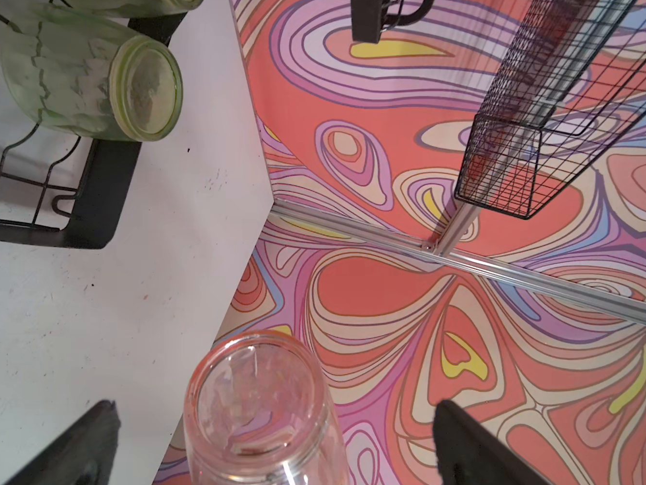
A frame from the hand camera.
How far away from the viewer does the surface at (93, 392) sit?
375 millimetres

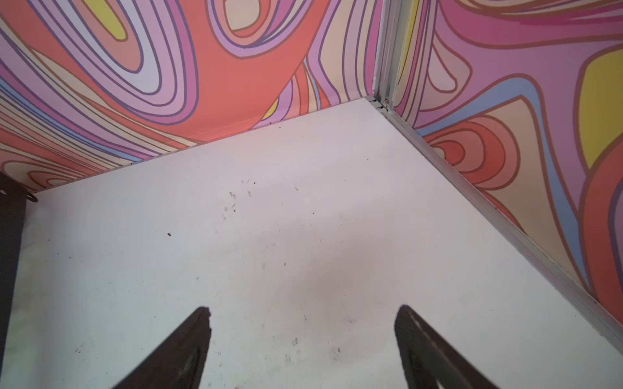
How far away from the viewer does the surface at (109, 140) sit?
427 millimetres

